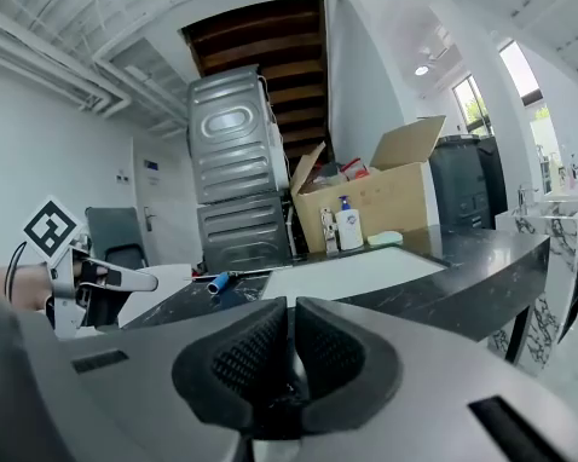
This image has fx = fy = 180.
**I wonder if pixel column 232, row 246 is further away from the camera than pixel column 409, row 282. Format: JSON**
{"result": true}

**Of pixel column 305, row 257 and pixel column 196, row 98, which is a longer way from the camera? Format: JSON**
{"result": "pixel column 196, row 98"}

**i need the depth for pixel column 160, row 133
Report lengths in mm. Format: JSON**
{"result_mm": 2334}

**Camera-to-pixel column 223, row 208 range, in mm? Format: JSON**
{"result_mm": 1021}

**What distance separates pixel column 196, row 98 from pixel column 160, row 133, in mm? Format: JSON**
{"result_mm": 2173}

